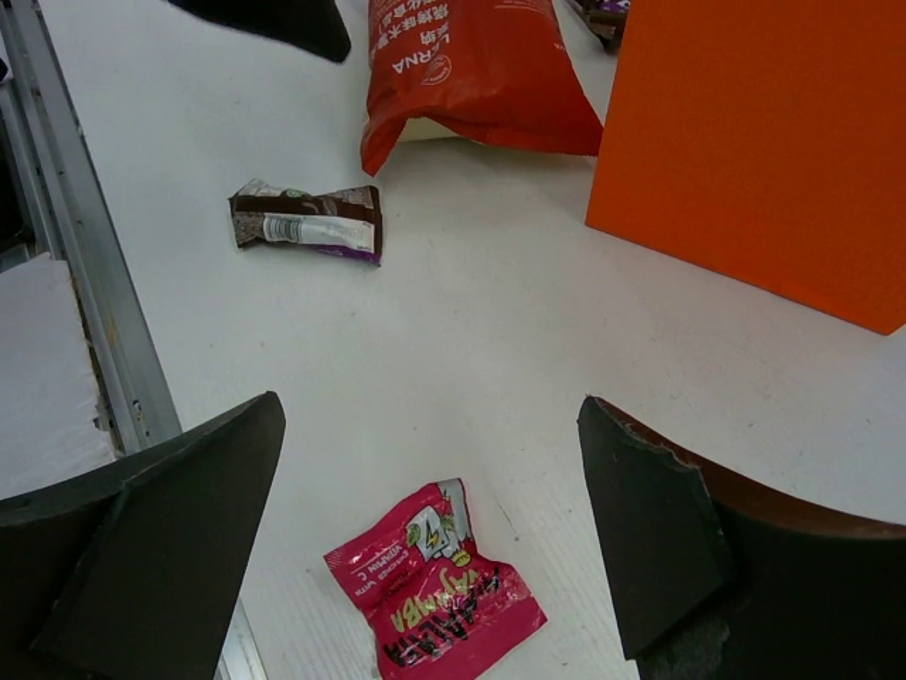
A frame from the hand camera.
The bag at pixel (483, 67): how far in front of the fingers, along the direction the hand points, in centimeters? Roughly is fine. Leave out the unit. 30
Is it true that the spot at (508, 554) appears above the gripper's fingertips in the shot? no
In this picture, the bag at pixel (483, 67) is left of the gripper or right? right
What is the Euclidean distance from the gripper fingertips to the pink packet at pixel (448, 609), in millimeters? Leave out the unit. 186
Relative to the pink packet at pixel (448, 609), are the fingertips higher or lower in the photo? higher
